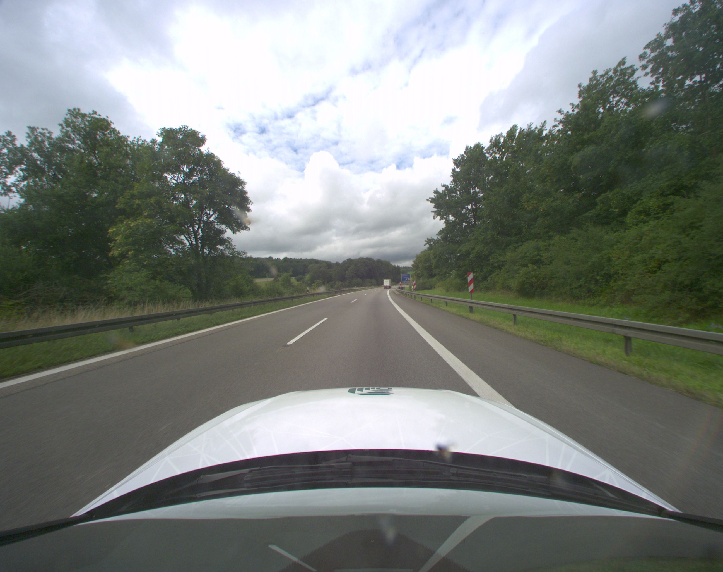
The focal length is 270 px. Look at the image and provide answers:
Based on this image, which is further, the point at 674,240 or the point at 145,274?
the point at 145,274

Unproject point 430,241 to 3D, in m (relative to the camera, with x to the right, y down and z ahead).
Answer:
(7.84, -5.20, 33.06)

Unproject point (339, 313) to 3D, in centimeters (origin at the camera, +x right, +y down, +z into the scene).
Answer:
(-151, 159, 1514)

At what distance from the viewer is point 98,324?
704 cm

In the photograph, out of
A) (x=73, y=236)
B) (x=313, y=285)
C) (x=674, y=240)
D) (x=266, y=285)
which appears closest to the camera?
(x=674, y=240)

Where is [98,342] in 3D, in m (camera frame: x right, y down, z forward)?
(-6.71, 1.44, 6.78)

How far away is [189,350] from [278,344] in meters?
2.07

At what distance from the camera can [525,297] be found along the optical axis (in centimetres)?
1918

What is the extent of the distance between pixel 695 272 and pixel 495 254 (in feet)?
54.5

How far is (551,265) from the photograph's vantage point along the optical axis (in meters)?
15.3

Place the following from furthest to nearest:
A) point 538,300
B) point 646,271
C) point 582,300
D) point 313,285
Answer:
point 313,285
point 538,300
point 582,300
point 646,271

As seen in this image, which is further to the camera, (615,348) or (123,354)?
(123,354)

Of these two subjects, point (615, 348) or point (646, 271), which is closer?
point (615, 348)

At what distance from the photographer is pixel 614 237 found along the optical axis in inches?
469

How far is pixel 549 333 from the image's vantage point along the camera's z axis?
25.2 ft

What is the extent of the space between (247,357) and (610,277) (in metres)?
15.4

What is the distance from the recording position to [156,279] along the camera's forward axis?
13.5 meters

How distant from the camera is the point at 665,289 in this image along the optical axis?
9.18 m

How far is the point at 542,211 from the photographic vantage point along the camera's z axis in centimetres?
1693

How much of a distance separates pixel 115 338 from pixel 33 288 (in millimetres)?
15438

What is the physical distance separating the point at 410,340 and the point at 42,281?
67.9ft

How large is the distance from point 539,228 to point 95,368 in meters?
23.8

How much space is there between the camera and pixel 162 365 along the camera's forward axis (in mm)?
5388
